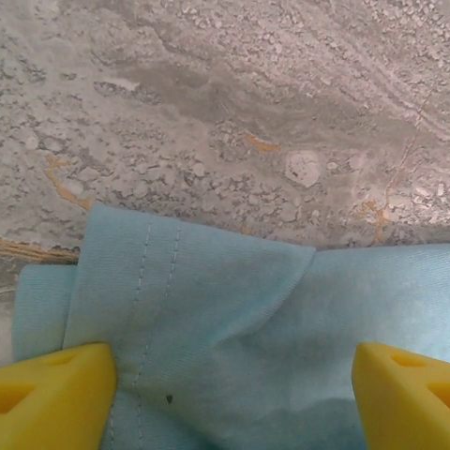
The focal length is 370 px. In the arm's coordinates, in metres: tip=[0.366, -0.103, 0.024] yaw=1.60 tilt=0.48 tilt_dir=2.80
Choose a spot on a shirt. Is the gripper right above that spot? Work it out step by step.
Shirt: at (231, 319)
Where the gripper would land: (229, 360)
Error right in the image ~ 0.000 m
Error up in the image ~ 0.011 m
Image right, in the arm's axes = (cos(yaw), sin(yaw)) = (cos(1.60), sin(1.60)) = (-0.029, 1.000)
Image up, in the arm's axes = (-sin(yaw), cos(yaw)) = (-1.000, -0.029)
Move = error right * image right + error up * image up = 0.000 * (-0.029, 1.000) + 0.011 * (-1.000, -0.029) = (-0.011, 0.000) m
Goal = tip + move = (0.366, -0.103) + (-0.011, 0.000) = (0.355, -0.103) m
Length of the move = sqrt((-0.011)**2 + 0.000**2) = 0.011 m
Lined up (within 0.02 m)? 0.011 < 0.02, so yes
